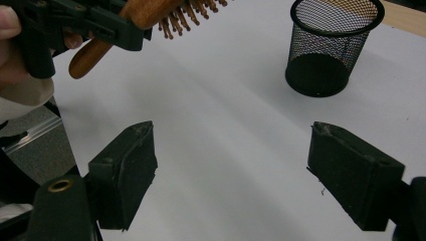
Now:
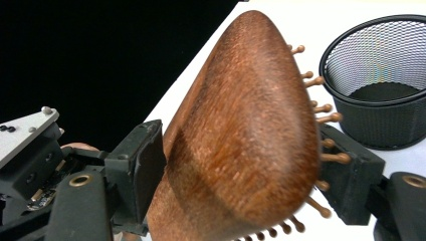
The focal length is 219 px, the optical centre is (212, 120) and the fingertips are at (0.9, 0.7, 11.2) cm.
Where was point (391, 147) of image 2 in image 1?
[316, 93]
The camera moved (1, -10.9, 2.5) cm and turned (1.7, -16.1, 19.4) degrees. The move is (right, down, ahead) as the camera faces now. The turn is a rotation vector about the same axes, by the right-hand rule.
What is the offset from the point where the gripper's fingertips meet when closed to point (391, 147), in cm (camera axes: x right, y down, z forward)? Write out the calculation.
Match in image 1: (316, 93)
Lens distortion: small
Corrected for the turn = (316, 93) rotated by (-1.7, 16.1, -19.4) degrees = (385, 44)
Parallax in y = 44 - 147 = -103 px
Pixels from centre = 44 - 120 = -76 px
Depth = (focal length × move down - pixels from centre × move ahead) / parallax = (219 × (-10.9) - (-76) × 2.5) / (-103) = (-2387.1 - (-190)) / (-103) = -2197.1 / (-103) = 21.3 cm
Right of the camera = (x - centre x) × depth / focal length = (391 - 212) × 21.3 / 219 = 17.4 cm
Down from the camera = (y - centre y) × depth / focal length = (147 - 120) × 21.3 / 219 = 2.6 cm
From the fingertips = (right, down, depth) - fingertips = (17.4, 2.6, 21.3) - (0.9, 0.7, 11.2) = (16.5, 1.9, 10.1) cm
Between the fingers? no
